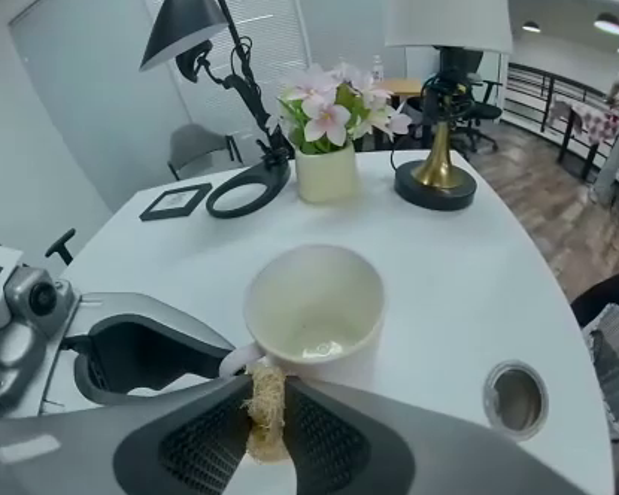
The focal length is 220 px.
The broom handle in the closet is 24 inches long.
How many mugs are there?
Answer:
One mug
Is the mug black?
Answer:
No, the mug is white.
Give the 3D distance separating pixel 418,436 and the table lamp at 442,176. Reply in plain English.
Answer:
Around 35.0 centimeters.
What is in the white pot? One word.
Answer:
Flowers
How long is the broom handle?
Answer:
The broom handle is 24 inches long.
